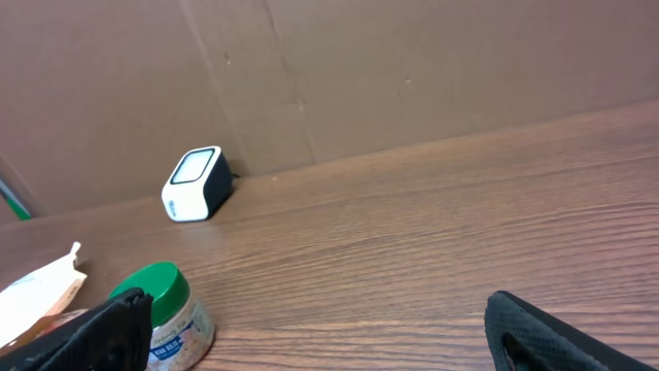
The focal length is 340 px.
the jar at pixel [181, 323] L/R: left
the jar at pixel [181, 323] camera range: 11 inches
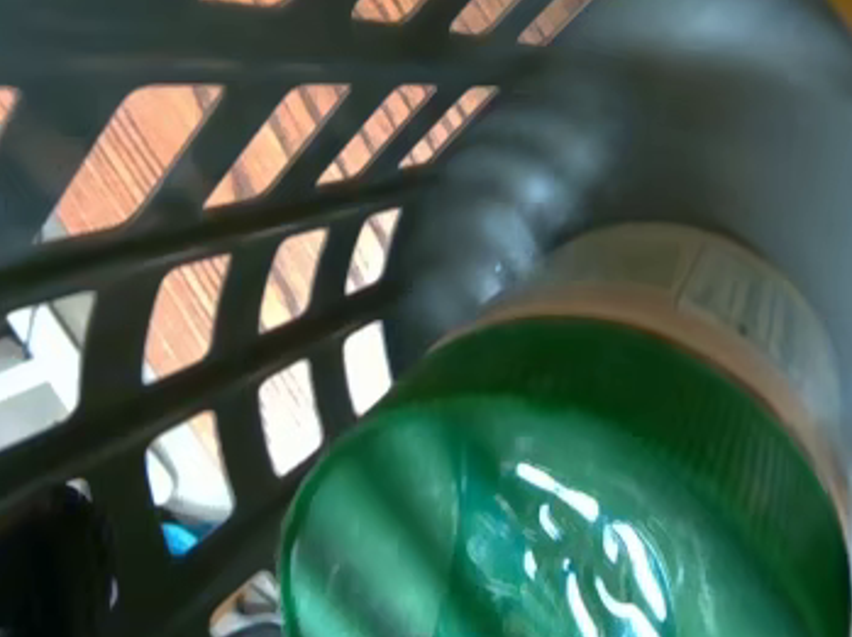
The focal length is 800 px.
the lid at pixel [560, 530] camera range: 3 inches
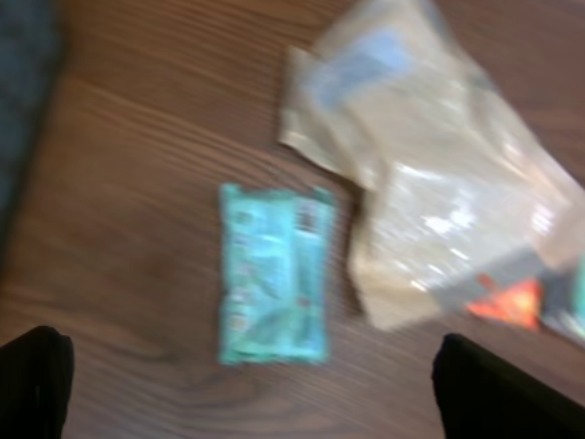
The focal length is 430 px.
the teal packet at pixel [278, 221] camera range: 12 inches
